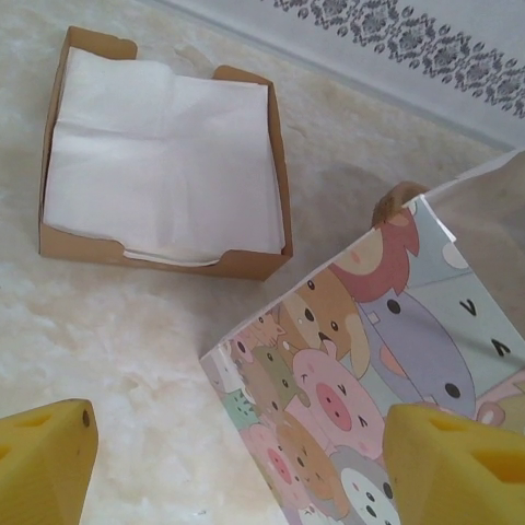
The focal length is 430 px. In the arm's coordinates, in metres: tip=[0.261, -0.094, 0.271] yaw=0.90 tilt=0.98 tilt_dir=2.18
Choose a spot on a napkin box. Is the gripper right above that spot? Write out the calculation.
Napkin box: at (168, 260)
Spot straight below the gripper: (98, 461)
Gap right in the picture ≈ 0.031 m
Gap up in the picture ≈ 0.152 m
Picture right, in the arm's axes = (cos(yaw), sin(yaw)) = (cos(0.90), sin(0.90)) = (0.622, 0.783)
Picture up, in the arm's axes = (-sin(yaw), cos(yaw)) = (-0.783, 0.622)
Move = gap right × picture right + gap up × picture up = 0.031 × (0.622, 0.783) + 0.152 × (-0.783, 0.622) = (-0.100, 0.119) m
Target = tip + move = (0.261, -0.094) + (-0.100, 0.119) = (0.161, 0.025) m
Distance to move = √((-0.100)² + 0.119²) = 0.155 m
Lined up (within 0.02 m)? 0.155 ≥ 0.02, so no
